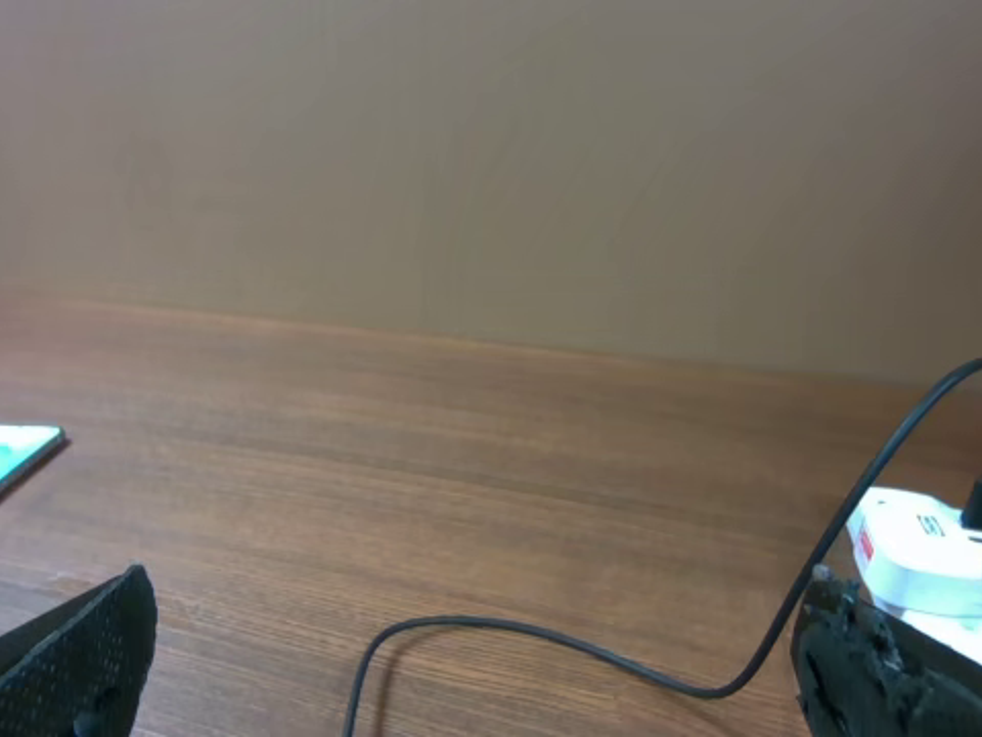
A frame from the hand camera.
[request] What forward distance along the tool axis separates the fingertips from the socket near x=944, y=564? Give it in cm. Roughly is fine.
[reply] ~16 cm
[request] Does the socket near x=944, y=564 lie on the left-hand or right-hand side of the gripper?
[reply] right
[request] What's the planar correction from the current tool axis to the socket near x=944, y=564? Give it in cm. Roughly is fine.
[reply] 21 cm right / 13 cm down
